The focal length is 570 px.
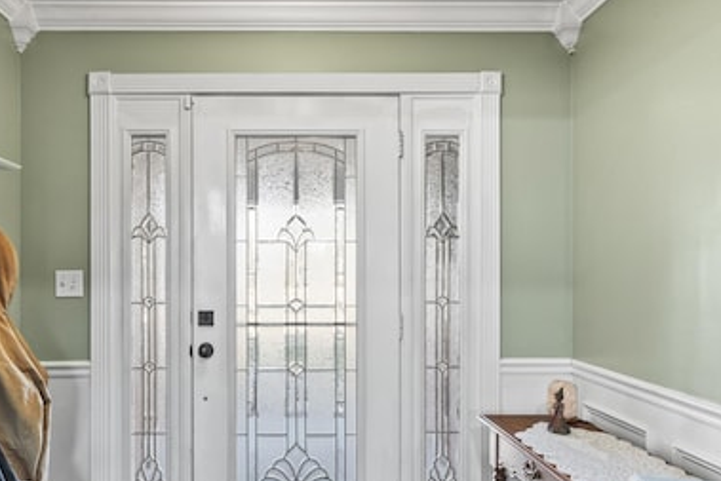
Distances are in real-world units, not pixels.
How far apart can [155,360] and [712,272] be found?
6.74ft

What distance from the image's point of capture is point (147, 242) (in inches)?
94.3

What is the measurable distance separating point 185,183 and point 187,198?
67 millimetres

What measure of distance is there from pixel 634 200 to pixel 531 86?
737 millimetres

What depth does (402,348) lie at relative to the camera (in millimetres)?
2490

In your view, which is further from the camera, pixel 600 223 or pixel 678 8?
pixel 600 223

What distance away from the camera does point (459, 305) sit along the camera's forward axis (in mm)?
2546

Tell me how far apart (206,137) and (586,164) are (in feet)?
5.28

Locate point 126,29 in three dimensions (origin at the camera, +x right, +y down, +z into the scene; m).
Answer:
(-1.02, -0.91, 2.42)

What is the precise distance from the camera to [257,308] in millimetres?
2441

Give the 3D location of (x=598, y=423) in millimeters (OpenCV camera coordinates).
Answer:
(928, 731, 2325)

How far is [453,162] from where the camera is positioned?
2.59 m

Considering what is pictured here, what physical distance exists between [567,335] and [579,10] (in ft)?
4.49

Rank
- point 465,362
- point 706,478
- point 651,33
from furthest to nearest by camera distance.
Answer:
point 465,362, point 651,33, point 706,478

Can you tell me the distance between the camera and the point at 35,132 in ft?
7.74

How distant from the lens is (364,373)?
247 centimetres

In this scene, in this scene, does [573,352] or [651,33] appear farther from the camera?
[573,352]

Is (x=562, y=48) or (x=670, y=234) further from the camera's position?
(x=562, y=48)

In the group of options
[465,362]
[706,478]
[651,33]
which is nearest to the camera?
[706,478]

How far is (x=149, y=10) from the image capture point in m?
2.38

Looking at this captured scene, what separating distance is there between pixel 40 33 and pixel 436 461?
254 cm

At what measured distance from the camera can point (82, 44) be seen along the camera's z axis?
240 cm

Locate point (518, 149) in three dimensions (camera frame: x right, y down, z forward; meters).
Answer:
(0.67, -0.39, 2.61)
